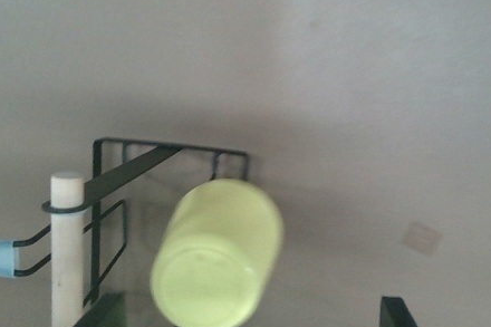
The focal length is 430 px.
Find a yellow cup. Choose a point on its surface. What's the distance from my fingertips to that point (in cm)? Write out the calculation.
Where the fingertips would meet: pixel (257, 306), depth ~ 16.4 cm
Yellow cup: pixel (212, 267), depth ~ 20.8 cm
Forward = object depth - fingertip depth = 20.8 - 16.4 = 4.4 cm
Right of the fingertips ~ -2.5 cm
Down from the fingertips ~ -0.3 cm
Total distance = sqrt(forward**2 + right**2 + down**2) = sqrt(4.4**2 + (-2.5)**2 + (-0.3)**2) = 5.1 cm
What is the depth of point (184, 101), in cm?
36.2
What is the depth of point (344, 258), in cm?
37.7
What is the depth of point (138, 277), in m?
0.390
